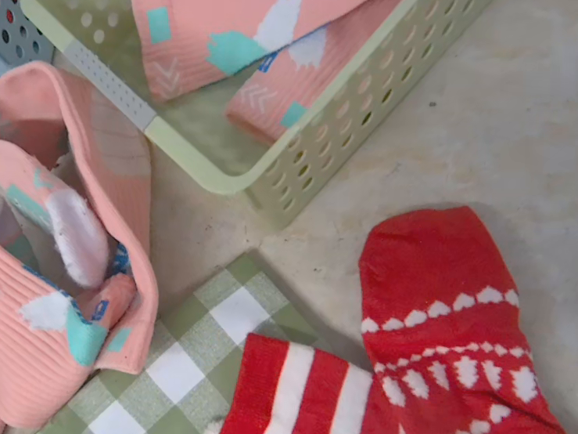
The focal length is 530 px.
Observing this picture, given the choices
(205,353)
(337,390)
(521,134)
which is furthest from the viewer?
(521,134)

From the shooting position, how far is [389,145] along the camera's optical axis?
0.320 metres

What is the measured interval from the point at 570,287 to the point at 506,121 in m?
0.087

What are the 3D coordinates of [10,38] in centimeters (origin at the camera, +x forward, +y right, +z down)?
(35.4, -19.4, -11.5)

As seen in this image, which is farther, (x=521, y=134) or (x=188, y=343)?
(x=521, y=134)

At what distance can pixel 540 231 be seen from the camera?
288 millimetres

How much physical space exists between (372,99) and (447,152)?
0.174ft

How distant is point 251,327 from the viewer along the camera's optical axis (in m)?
0.281

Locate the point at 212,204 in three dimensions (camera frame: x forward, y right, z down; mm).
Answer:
(333, -50, -6)

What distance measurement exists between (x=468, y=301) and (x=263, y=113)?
147mm

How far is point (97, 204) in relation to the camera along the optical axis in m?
0.281

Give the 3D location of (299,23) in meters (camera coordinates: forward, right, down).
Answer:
(0.332, 0.003, -0.103)

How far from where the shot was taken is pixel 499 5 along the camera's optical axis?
33.6 centimetres

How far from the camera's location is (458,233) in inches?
11.00

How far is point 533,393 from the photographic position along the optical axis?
0.806ft

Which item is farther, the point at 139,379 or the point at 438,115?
the point at 438,115

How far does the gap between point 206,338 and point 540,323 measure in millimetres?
163

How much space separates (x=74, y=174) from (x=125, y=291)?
0.096m

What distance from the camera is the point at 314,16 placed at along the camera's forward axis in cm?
32.9

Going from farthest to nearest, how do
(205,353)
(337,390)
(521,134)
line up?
1. (521,134)
2. (205,353)
3. (337,390)

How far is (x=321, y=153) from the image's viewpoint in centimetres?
28.7

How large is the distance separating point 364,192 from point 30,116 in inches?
8.14
